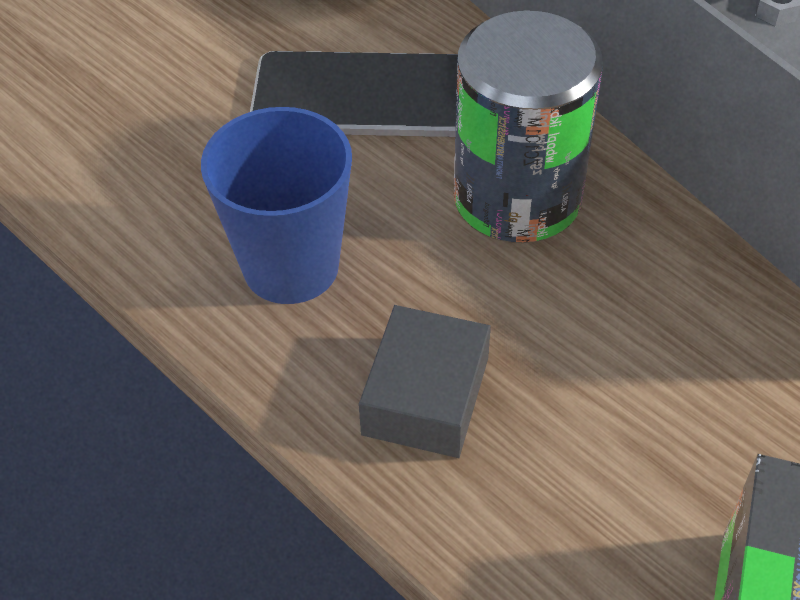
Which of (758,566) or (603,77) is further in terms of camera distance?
(603,77)

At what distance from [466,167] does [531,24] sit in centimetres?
8.2

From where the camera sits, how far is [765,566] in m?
0.477

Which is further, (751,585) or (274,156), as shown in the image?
(274,156)

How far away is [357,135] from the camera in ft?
2.413

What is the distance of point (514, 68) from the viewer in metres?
0.607

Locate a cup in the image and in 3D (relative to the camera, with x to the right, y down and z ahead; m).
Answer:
(277, 179), at (-0.067, -0.066, 0.658)

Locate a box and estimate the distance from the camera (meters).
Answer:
(425,381), 0.587 meters

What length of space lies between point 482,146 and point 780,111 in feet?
0.493

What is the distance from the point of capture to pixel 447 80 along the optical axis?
752mm

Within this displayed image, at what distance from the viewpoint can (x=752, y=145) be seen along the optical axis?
0.636 meters

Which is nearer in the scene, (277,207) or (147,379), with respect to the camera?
(277,207)

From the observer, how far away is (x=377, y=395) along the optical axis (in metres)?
0.583

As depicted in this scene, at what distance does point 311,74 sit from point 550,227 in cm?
19.3

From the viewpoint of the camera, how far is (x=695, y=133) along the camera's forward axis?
0.672 m

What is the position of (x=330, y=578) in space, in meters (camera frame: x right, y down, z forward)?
(-0.080, 0.321, 1.394)

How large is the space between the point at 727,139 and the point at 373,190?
20.1 centimetres

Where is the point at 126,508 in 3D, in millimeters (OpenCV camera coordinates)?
(-329, 251, 1453)

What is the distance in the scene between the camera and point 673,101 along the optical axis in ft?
2.216
